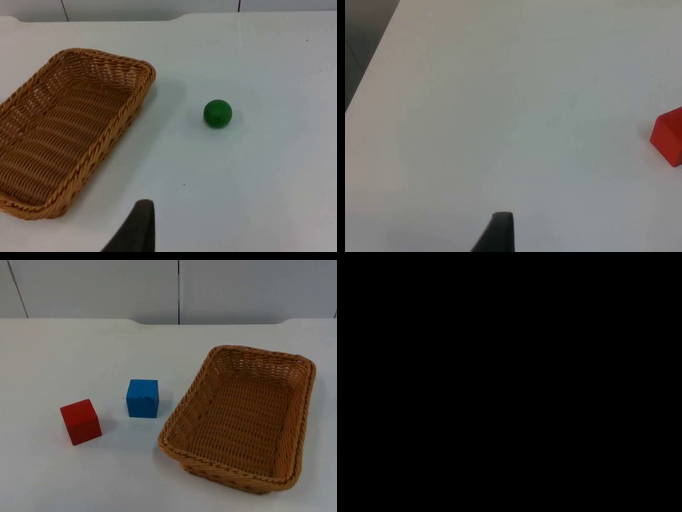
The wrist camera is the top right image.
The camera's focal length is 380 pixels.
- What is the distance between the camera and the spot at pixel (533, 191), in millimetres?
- Approx. 455 millimetres.
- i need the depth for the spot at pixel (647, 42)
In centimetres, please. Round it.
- Approx. 62 centimetres.
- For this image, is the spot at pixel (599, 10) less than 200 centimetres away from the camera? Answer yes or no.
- Yes.
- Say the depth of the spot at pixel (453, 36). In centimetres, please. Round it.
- Approx. 67 centimetres.
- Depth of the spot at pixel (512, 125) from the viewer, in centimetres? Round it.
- Approx. 53 centimetres.
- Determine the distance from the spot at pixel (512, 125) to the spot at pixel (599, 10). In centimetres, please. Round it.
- Approx. 31 centimetres.
